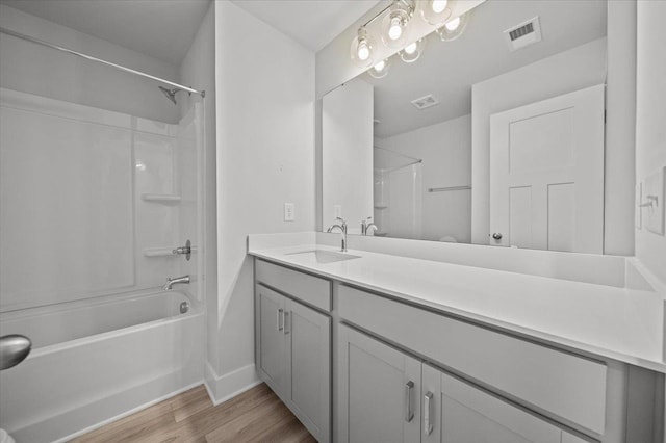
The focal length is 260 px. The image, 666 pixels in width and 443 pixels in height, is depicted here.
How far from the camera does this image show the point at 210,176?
63.4 inches

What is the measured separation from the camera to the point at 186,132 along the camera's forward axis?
1985 millimetres

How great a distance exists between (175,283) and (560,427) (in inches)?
82.4

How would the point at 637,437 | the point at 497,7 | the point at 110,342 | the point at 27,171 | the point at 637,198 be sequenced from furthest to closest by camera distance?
the point at 27,171 > the point at 110,342 > the point at 497,7 > the point at 637,198 > the point at 637,437

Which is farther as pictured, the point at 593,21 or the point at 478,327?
the point at 593,21

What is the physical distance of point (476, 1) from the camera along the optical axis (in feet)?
3.81

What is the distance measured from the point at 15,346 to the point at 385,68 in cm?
179

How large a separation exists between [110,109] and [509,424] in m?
2.94

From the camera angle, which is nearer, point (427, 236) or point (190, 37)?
point (427, 236)

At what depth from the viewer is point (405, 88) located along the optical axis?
1.48 meters

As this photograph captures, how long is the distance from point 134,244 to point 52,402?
3.70 feet

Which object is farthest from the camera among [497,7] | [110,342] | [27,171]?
[27,171]

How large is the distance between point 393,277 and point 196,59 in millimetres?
2089

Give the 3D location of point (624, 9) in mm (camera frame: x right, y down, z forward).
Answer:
(916, -665, 813)

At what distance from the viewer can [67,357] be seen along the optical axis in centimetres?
125

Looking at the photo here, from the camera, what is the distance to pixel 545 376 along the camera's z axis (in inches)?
21.2

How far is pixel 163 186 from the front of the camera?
7.22 feet

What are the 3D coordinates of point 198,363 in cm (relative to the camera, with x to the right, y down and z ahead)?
(-88, 93, 170)

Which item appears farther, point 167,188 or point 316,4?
point 167,188

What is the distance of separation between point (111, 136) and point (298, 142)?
144 centimetres

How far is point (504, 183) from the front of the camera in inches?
42.3

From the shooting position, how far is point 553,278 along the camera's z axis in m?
0.96

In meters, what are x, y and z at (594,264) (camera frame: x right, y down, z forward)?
(0.88, 0.15, 0.87)
